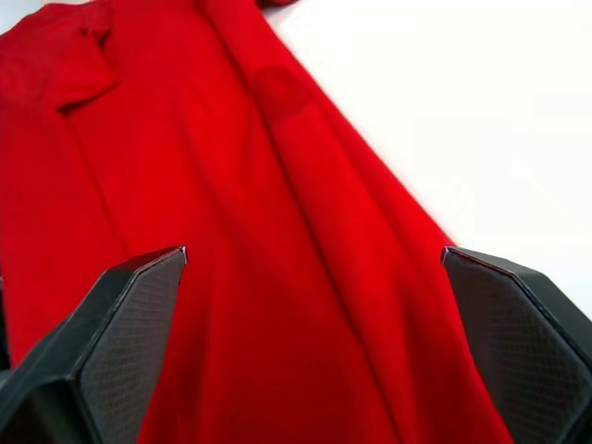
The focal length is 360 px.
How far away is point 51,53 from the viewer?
0.25 metres

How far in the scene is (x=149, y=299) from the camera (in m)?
0.08

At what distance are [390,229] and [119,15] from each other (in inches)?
11.08

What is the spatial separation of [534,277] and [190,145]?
171 mm

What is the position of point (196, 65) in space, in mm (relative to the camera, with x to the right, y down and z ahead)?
(-66, -103, 238)

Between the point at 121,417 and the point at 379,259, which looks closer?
the point at 121,417

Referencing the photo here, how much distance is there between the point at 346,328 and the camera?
0.404 feet

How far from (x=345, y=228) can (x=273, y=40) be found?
0.14 m

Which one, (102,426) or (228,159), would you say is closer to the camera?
(102,426)

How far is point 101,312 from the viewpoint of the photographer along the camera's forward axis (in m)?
0.06

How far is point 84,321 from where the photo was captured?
0.201 ft

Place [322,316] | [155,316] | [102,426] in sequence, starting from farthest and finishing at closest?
[322,316] > [155,316] > [102,426]

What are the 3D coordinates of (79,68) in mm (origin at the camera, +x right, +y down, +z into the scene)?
(-148, -104, 245)

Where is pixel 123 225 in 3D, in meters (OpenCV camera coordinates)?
(-0.083, 0.002, 0.174)

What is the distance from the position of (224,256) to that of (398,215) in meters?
0.07

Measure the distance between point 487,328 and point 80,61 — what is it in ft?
0.94

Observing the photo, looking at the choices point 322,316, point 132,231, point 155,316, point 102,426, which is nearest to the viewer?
point 102,426

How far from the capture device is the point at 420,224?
144mm

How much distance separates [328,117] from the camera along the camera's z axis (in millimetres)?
186

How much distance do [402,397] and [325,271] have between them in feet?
0.17

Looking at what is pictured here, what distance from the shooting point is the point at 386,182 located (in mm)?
159

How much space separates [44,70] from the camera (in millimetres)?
246
